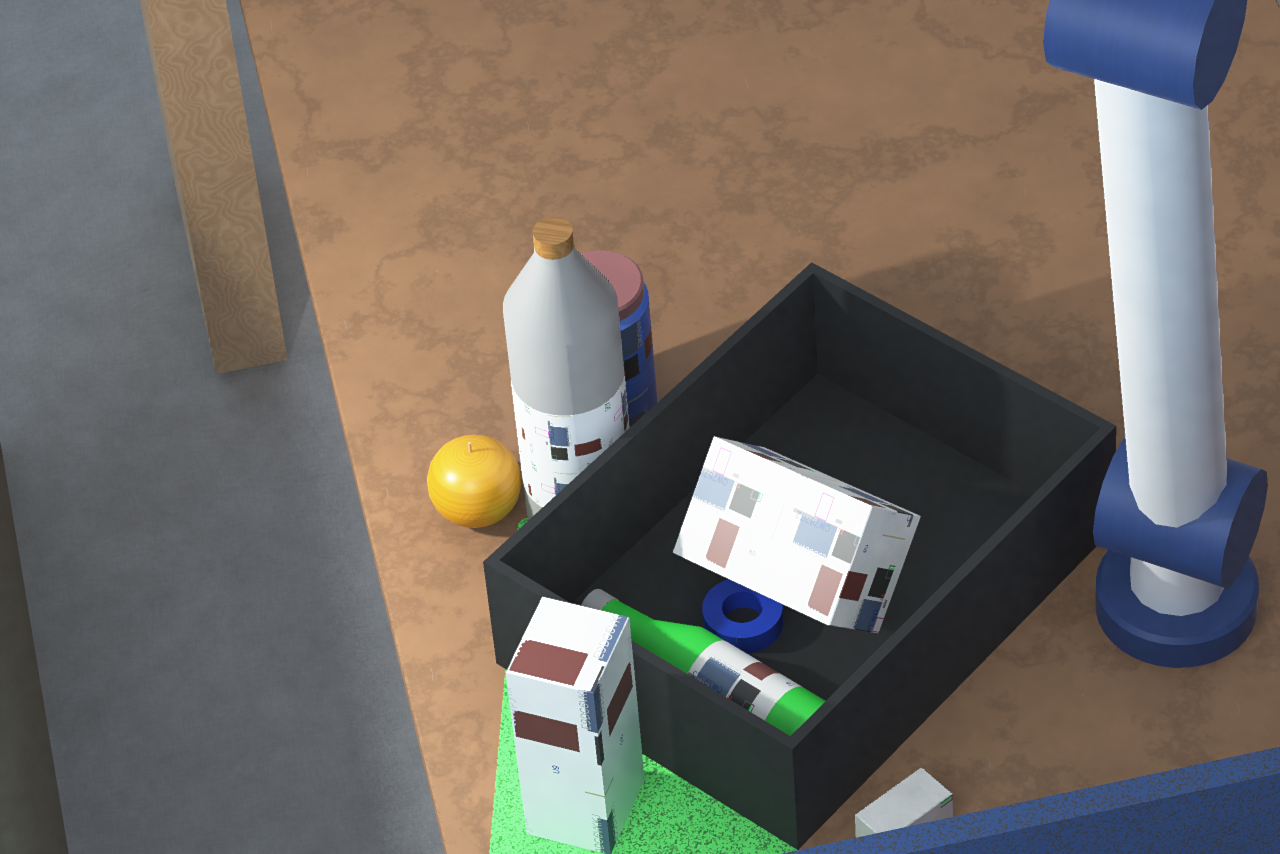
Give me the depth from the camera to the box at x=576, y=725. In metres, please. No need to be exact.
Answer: 3.2 m.
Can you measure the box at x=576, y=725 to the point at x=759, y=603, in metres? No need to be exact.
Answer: It comes to 0.3 m.
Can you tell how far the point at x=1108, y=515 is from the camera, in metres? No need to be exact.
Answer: About 3.3 m.
